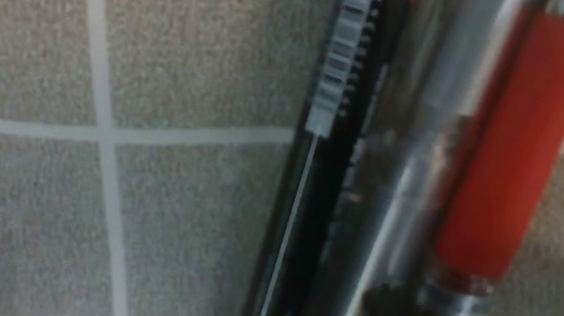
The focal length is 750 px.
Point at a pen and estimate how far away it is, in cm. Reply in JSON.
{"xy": [555, 69], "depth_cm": 10.1}
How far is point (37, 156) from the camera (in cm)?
13.2
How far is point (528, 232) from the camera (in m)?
0.123
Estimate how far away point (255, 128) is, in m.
0.120
